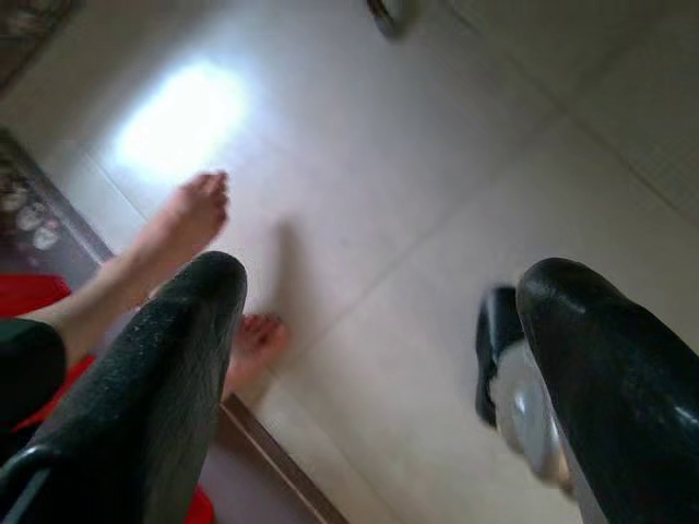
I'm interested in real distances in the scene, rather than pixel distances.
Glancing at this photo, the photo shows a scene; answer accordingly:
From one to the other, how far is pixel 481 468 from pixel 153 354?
2.179ft

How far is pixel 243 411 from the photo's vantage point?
696 millimetres

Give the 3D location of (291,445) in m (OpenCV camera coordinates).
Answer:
(-0.091, 0.276, 0.683)

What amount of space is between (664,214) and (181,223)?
2.072 ft

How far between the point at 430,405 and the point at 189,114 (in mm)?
594

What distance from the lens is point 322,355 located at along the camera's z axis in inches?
26.63

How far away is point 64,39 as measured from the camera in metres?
0.83

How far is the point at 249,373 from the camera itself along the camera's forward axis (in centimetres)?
66.5

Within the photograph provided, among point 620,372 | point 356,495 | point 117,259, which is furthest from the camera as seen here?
point 356,495

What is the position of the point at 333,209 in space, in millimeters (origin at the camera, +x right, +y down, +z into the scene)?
(-26, -84, 676)

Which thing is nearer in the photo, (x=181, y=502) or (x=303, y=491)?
(x=181, y=502)

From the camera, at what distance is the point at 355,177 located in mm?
670

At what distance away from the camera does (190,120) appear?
72.7 cm

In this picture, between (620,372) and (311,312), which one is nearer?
(620,372)

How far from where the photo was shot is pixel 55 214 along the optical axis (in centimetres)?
77.8

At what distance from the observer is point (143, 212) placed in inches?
29.14

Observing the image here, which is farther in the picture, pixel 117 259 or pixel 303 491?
pixel 303 491

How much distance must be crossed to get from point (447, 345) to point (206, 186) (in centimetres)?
39.6

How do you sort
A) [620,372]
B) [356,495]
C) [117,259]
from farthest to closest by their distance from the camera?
[356,495] > [117,259] > [620,372]

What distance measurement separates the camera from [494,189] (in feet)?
2.08

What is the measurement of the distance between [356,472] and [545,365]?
2.134 feet

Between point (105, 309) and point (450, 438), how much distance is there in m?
0.48

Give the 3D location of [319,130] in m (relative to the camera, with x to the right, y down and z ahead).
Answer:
(-0.047, -0.205, 0.679)
